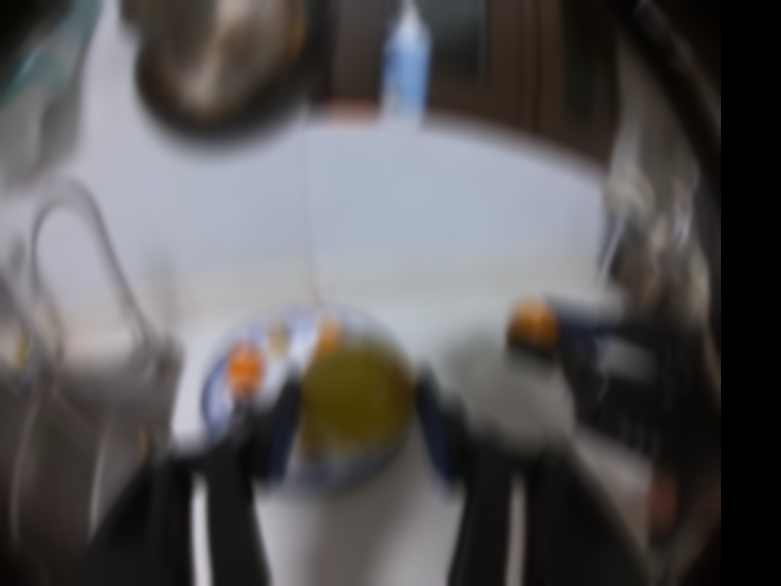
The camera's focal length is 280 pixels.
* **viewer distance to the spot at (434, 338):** 337 mm.
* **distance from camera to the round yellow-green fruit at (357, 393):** 89 mm.
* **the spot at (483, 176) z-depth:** 337 mm.
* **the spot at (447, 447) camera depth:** 70 mm.
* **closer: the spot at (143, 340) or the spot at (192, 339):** The spot at (143, 340).
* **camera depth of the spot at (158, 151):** 219 mm.
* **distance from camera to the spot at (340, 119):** 259 mm.
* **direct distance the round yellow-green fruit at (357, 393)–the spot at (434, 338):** 266 mm.
